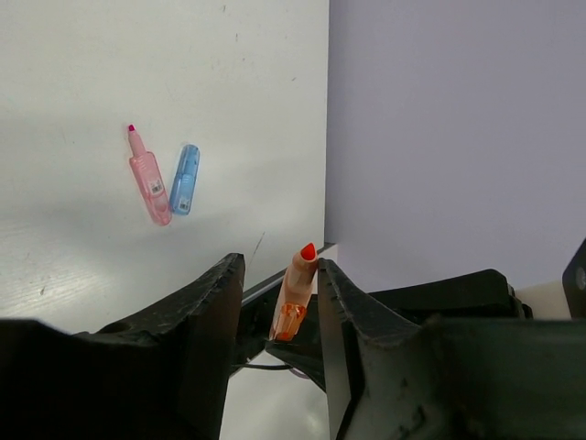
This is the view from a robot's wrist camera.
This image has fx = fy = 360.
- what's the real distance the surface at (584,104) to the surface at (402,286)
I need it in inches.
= 17.3
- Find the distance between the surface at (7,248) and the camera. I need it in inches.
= 11.5
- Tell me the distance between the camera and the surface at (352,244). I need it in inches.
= 31.6
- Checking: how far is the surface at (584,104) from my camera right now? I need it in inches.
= 21.4
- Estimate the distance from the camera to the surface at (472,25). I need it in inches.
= 23.4
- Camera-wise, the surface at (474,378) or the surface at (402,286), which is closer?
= surface at (474,378)
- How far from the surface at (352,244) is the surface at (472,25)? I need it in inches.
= 18.2
